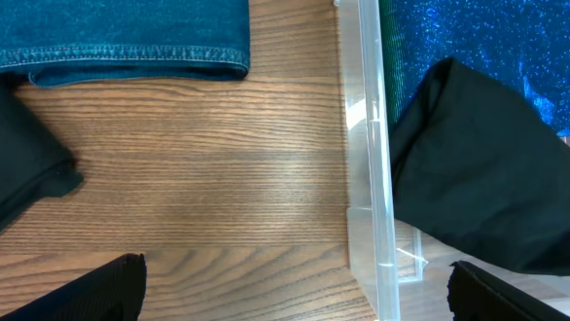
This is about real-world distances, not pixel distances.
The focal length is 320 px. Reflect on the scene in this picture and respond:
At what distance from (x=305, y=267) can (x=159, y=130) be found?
0.618ft

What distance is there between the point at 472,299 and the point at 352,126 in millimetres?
237

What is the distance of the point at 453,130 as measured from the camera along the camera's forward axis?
0.819 feet

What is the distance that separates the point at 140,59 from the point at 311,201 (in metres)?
0.192

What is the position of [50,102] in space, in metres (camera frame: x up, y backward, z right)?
(0.053, -0.292, -0.213)

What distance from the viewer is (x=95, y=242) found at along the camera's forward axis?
0.943ft

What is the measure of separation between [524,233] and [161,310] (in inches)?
12.71

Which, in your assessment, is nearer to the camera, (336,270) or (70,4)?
(70,4)

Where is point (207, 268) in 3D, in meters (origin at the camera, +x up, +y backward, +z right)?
(-0.100, -0.293, -0.071)

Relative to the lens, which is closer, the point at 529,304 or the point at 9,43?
the point at 529,304

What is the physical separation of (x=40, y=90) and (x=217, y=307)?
255 millimetres

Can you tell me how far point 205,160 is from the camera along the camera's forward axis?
0.299 m

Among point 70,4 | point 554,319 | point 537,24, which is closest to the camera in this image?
point 554,319

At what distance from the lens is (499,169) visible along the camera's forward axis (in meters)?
0.251

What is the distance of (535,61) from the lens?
0.901ft

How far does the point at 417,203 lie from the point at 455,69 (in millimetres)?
116

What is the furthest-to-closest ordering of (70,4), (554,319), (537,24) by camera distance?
(537,24), (70,4), (554,319)

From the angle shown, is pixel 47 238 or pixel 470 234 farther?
pixel 47 238

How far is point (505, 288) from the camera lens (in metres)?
0.072

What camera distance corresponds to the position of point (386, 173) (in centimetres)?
17.4

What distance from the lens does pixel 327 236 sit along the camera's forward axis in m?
0.303

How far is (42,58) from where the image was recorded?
0.250 metres

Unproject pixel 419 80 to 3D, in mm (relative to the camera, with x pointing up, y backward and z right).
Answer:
(70, -271, 118)
